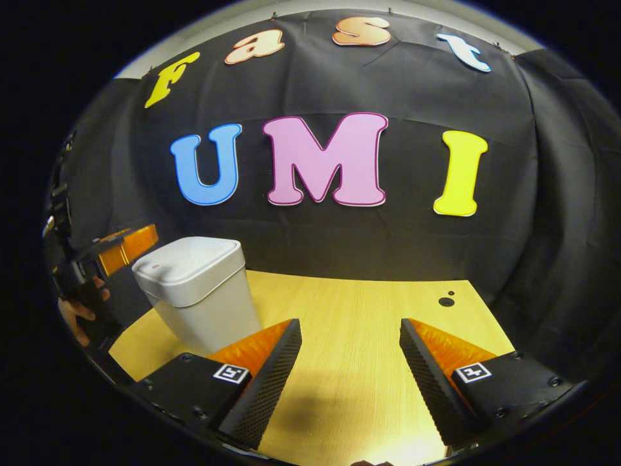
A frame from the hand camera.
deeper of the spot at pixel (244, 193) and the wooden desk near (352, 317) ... spot at pixel (244, 193)
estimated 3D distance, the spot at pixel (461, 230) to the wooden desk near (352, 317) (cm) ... 49
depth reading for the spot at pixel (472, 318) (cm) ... 44
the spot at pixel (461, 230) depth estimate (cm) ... 57
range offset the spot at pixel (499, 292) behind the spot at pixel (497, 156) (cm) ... 18
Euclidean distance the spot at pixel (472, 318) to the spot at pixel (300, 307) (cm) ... 55
